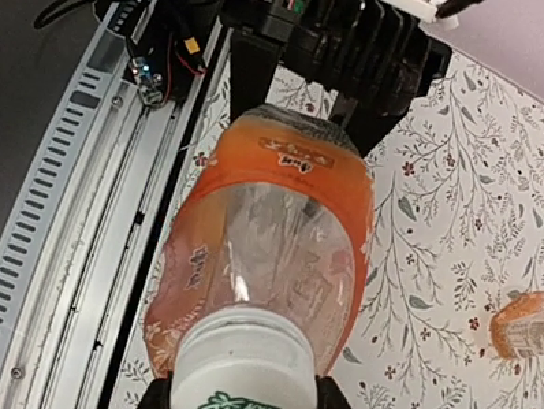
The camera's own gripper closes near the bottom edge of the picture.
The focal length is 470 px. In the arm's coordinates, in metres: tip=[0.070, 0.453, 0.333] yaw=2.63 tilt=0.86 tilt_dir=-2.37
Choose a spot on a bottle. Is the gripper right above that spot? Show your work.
Bottle: at (252, 315)
Going straight down, the gripper lands at: (243, 397)
Error right in the image ≈ -0.001 m
Error up in the image ≈ 0.019 m
Image right, in the arm's axes = (cos(yaw), sin(yaw)) = (cos(2.63), sin(2.63)) = (-0.872, 0.490)
Image up, in the arm's axes = (-sin(yaw), cos(yaw)) = (-0.490, -0.872)
Move = error right · image right + error up · image up = -0.001 · (-0.872, 0.490) + 0.019 · (-0.490, -0.872) = (-0.008, -0.017) m
Goal = tip + move = (0.070, 0.453) + (-0.008, -0.017) = (0.062, 0.436) m
Distance to move = √((-0.008)² + (-0.017)²) = 0.019 m
Lined up (within 0.02 m)? 0.019 < 0.02, so yes
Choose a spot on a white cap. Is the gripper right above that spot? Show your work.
White cap: at (242, 383)
Going straight down, the gripper lands at: (243, 397)
Error right in the image ≈ -0.006 m
Error up in the image ≈ 0.006 m
Image right, in the arm's axes = (cos(yaw), sin(yaw)) = (cos(2.63), sin(2.63)) = (-0.872, 0.490)
Image up, in the arm's axes = (-sin(yaw), cos(yaw)) = (-0.490, -0.872)
Move = error right · image right + error up · image up = -0.006 · (-0.872, 0.490) + 0.006 · (-0.490, -0.872) = (0.002, -0.008) m
Goal = tip + move = (0.070, 0.453) + (0.002, -0.008) = (0.072, 0.445) m
Distance to move = √(0.002² + (-0.008)²) = 0.008 m
Lined up (within 0.02 m)? 0.008 < 0.02, so yes
